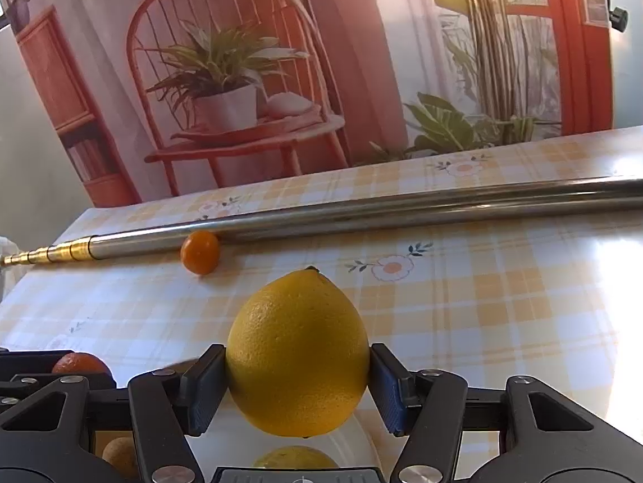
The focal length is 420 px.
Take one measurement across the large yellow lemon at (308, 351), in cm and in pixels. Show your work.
Physical span ≈ 4.7 cm
Edges: (232, 398), (361, 320)
Span in pixels = sqrt((361 - 232)^2 + (398 - 320)^2) = 151 px
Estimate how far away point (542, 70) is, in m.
0.545
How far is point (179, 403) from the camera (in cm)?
9.2
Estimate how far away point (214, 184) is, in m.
0.915
